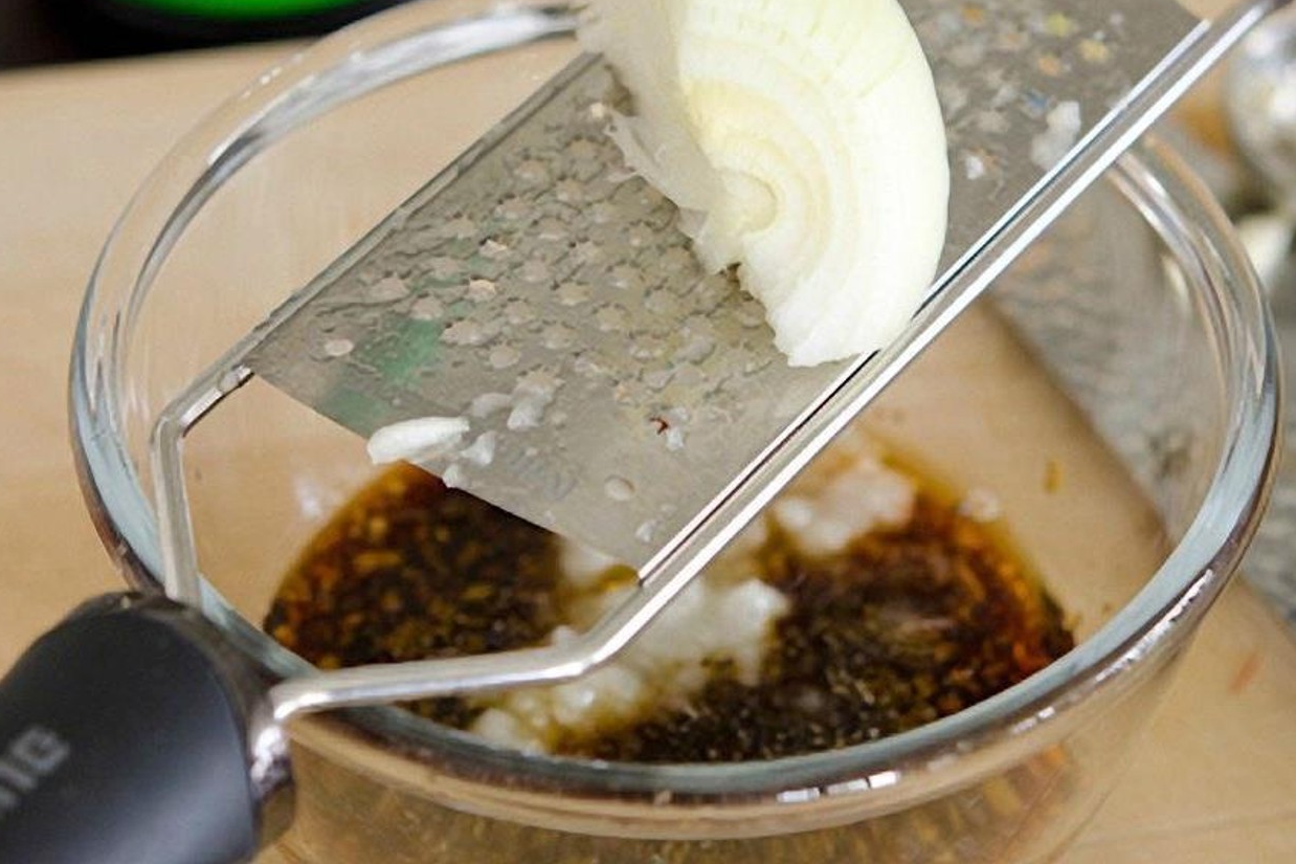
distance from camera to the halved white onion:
0.50m
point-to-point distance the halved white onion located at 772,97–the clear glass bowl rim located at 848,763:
0.09m
